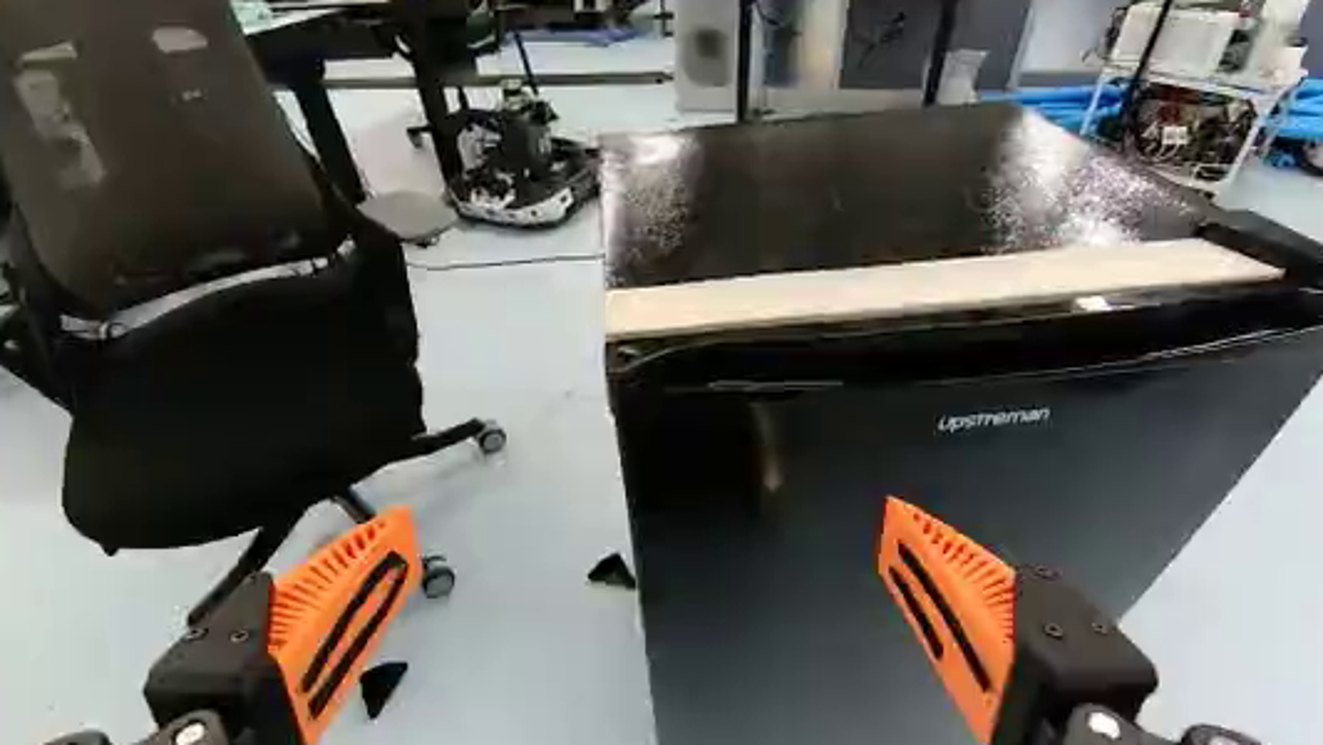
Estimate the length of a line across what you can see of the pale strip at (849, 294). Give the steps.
Real span ≈ 41.7 cm
Edges: (607, 316), (1250, 258)
Apparent span = √((1250 - 607)² + (316 - 258)²) = 646 px
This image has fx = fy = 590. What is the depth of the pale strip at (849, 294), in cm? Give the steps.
Distance from the camera = focal length · real span / apparent span = 590 · 41.7 / 646 = 38.1 cm
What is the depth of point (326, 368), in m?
0.858
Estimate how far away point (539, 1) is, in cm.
497.1
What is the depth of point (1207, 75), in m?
2.078
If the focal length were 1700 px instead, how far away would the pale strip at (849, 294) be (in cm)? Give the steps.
Distance from the camera = focal length · real span / apparent span = 1700 · 41.7 / 646 = 109.7 cm
